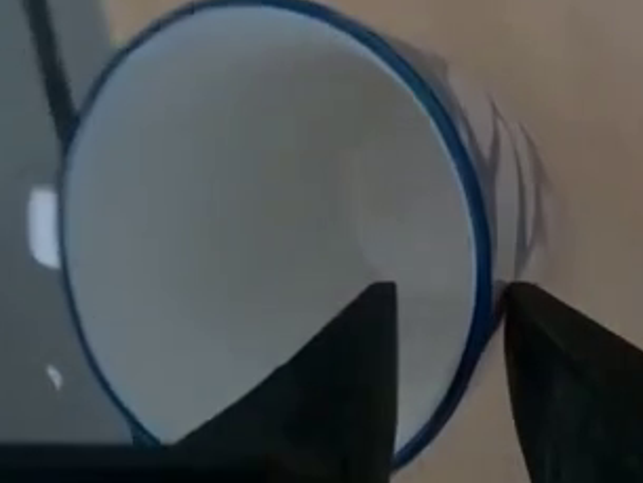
Estimate the camera's range to the spot at (547, 205).
Options: 0.316m | 0.193m | 0.518m | 0.847m
0.193m
Estimate the camera's range to the spot at (346, 372).
Options: 0.074m | 0.153m | 0.036m | 0.317m
0.074m
Estimate the camera's range to the spot at (43, 144).
Options: 1.680m | 0.922m | 3.064m | 5.587m
1.680m
Estimate the camera's range to the spot at (13, 112).
Options: 3.476m | 2.440m | 1.712m
1.712m
